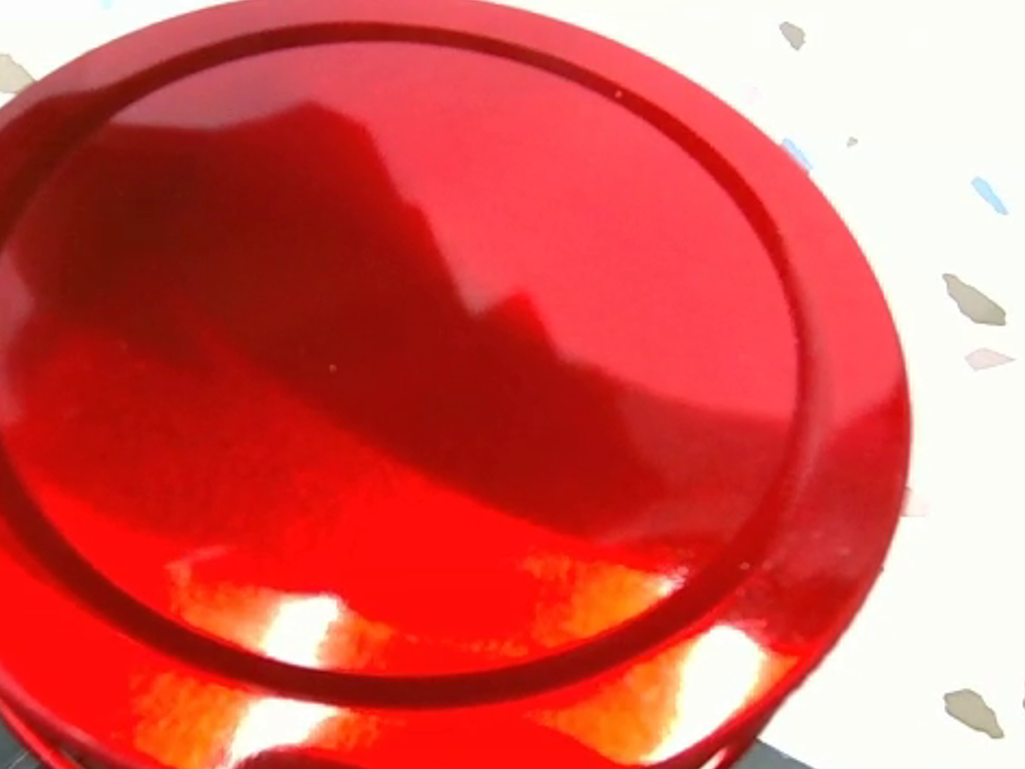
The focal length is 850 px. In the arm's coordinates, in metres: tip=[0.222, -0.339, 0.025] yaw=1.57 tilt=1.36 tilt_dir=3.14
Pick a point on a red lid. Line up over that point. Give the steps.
Red lid: pixel (385, 402)
Spot straight below the gripper: (373, 646)
Error right in the image ≈ 0.002 m
Error up in the image ≈ -0.022 m (measured parallel to the ground, though from here the point appears above the landing spot)
Image right, in the arm's axes = (cos(yaw), sin(yaw)) = (cos(1.57), sin(1.57)) = (0.001, 1.000)
Image up, in the arm's axes = (-sin(yaw), cos(yaw)) = (-1.000, 0.001)
Move = error right × image right + error up × image up = 0.002 × (0.001, 1.000) + (-0.022) × (-1.000, 0.001) = (0.022, 0.002) m
Target = tip + move = (0.222, -0.339) + (0.022, 0.002) = (0.244, -0.337) m
Length of the move = √(0.022² + 0.002²) = 0.022 m
Already lined up (within 0.02 m)? 0.022 ≥ 0.02, so no
